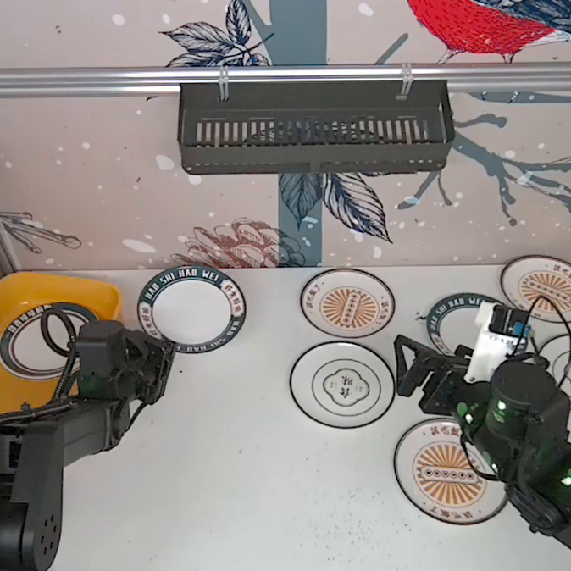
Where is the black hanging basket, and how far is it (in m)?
(266, 133), 1.072 m
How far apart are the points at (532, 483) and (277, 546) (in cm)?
41.7
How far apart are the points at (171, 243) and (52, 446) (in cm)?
67.6
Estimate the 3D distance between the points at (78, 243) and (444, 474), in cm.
80.2
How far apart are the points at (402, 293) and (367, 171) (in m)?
0.243
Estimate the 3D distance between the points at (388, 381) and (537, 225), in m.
0.449
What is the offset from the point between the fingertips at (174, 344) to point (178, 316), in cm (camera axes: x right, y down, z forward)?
0.1, -4.6, 3.7
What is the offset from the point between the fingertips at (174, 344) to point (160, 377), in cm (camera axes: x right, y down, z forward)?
-0.5, 4.6, -9.0
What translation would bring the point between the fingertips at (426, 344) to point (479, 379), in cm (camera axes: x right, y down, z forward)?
3.8, 3.7, -8.6
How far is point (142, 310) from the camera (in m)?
1.013
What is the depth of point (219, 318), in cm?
102.7
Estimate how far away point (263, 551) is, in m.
0.883
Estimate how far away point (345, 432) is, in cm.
98.9
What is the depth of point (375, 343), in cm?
110.7
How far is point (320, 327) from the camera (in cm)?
113.3
